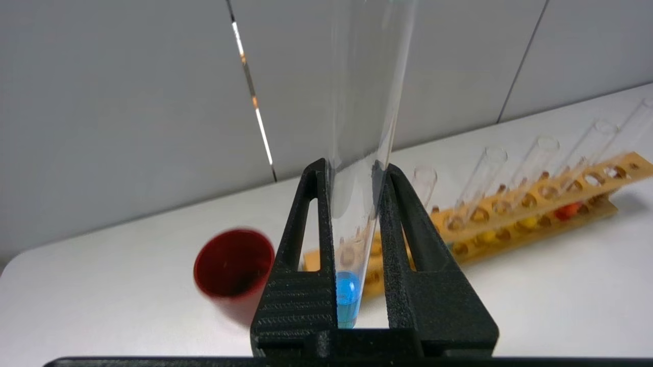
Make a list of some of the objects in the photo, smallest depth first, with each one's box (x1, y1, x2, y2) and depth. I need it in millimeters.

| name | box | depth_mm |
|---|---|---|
| wooden test tube rack | [304, 152, 653, 298] | 356 |
| red cup | [194, 228, 274, 325] | 389 |

